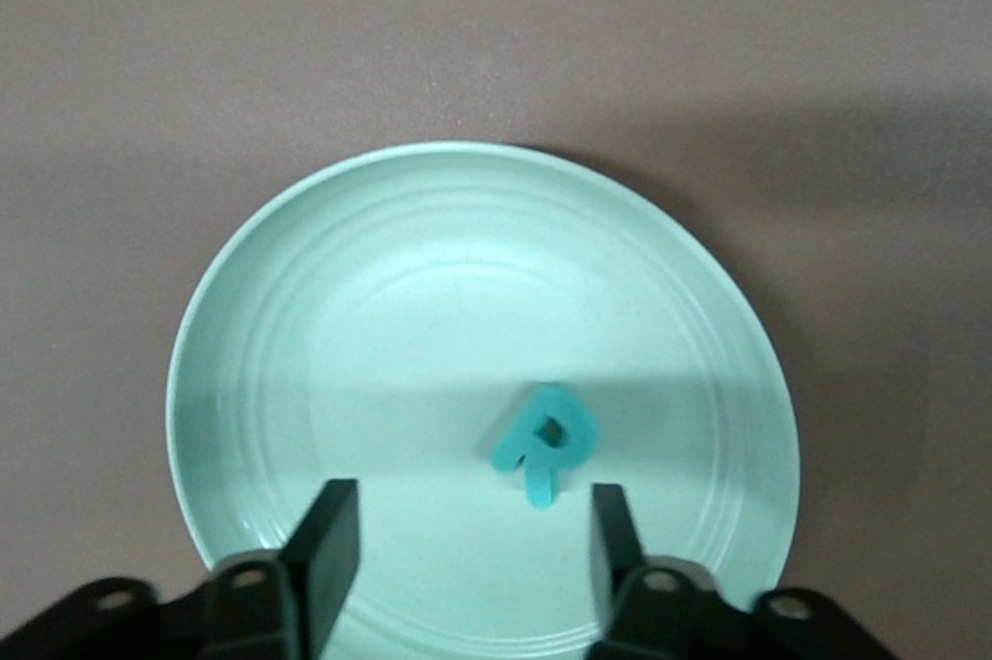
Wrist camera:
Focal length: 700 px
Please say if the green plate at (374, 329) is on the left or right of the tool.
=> left
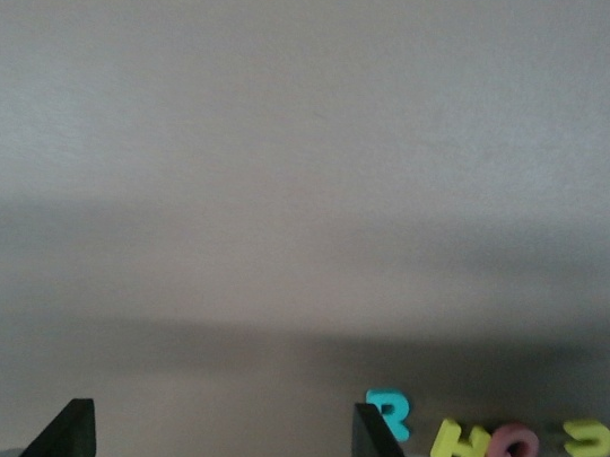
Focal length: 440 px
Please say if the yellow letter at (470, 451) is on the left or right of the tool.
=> right
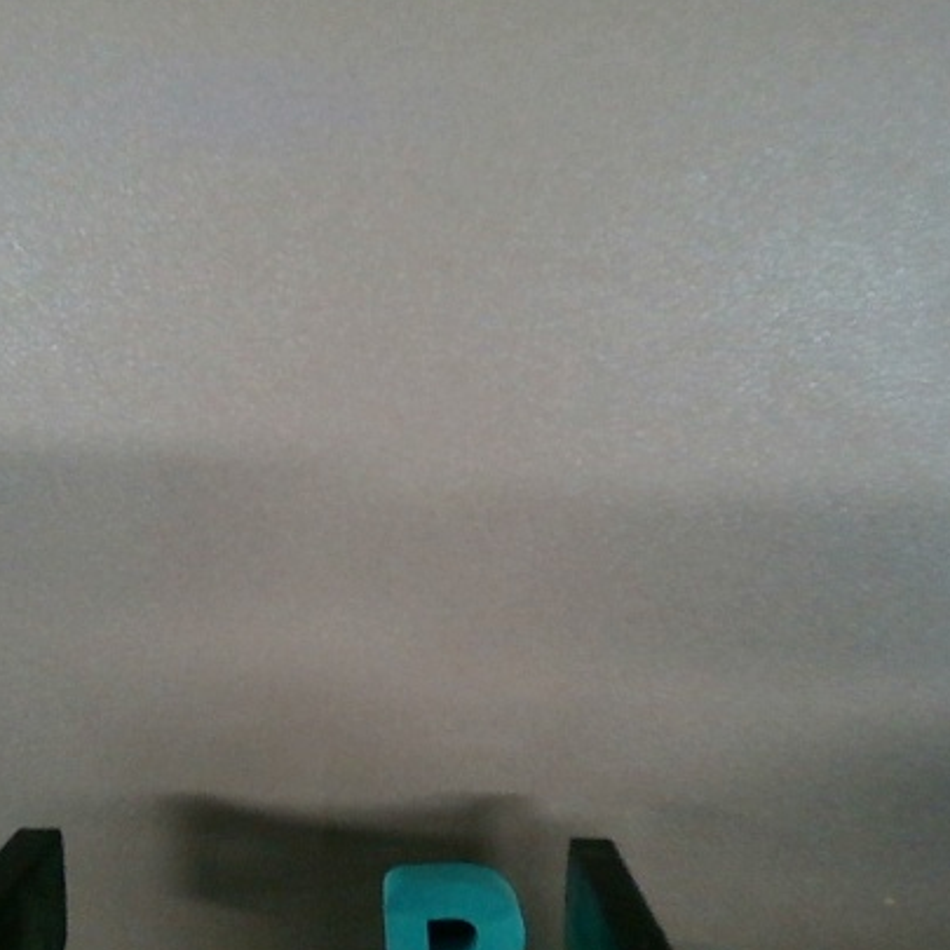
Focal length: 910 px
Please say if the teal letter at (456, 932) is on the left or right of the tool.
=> right
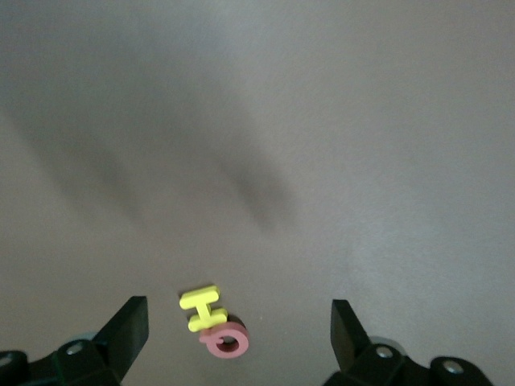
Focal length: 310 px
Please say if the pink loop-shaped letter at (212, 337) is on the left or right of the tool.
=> left
